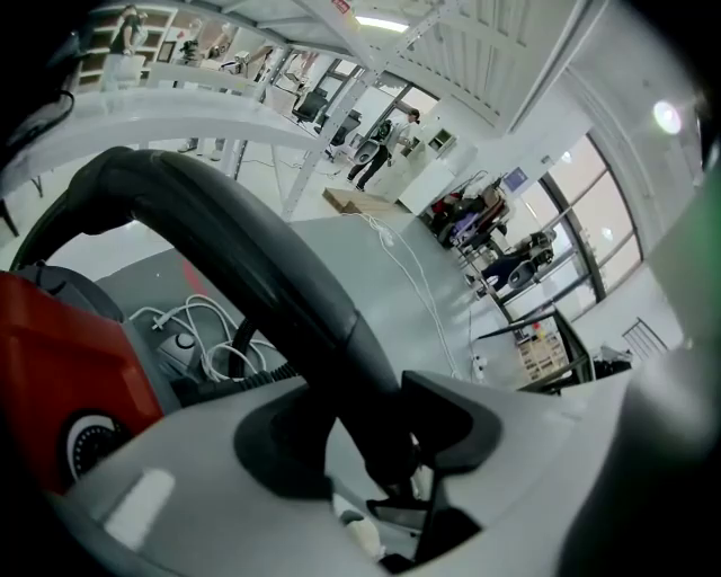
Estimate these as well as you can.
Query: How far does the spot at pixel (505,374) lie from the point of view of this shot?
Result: 131.9 cm
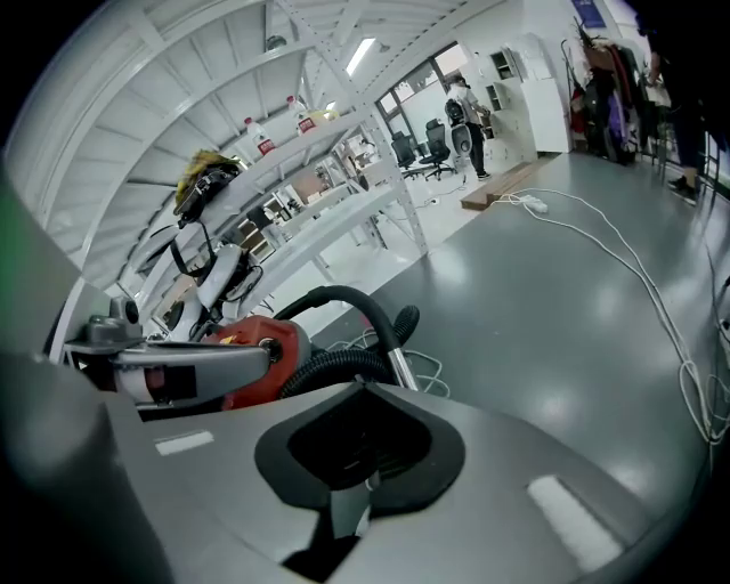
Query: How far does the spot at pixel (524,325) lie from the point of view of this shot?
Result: 40.7 cm
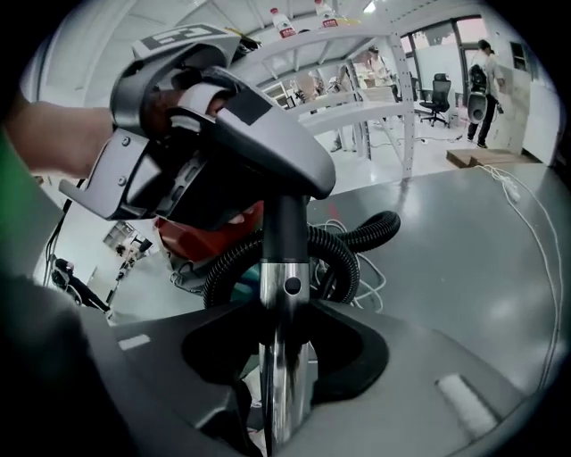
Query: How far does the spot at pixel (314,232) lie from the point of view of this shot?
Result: 16.1 cm
